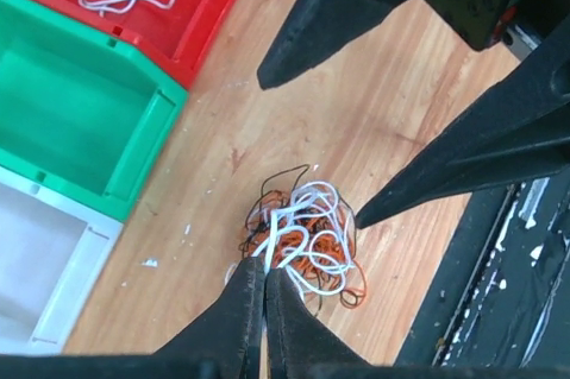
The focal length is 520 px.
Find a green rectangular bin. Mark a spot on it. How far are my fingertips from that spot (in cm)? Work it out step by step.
Where the fingertips would meet: pixel (264, 272), depth ≈ 14.9 cm
Green rectangular bin: pixel (25, 84), depth ≈ 45.1 cm
Forward = object depth - fingertip depth = 45.1 - 14.9 = 30.2 cm
Right of the fingertips ≈ -21.2 cm
Down from the fingertips ≈ -12.8 cm
Straight-line distance = √(forward² + right² + down²) = √(30.2² + (-21.2)² + (-12.8)²) = 39.1 cm
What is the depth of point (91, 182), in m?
0.442
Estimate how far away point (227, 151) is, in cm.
45.7
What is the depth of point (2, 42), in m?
0.442
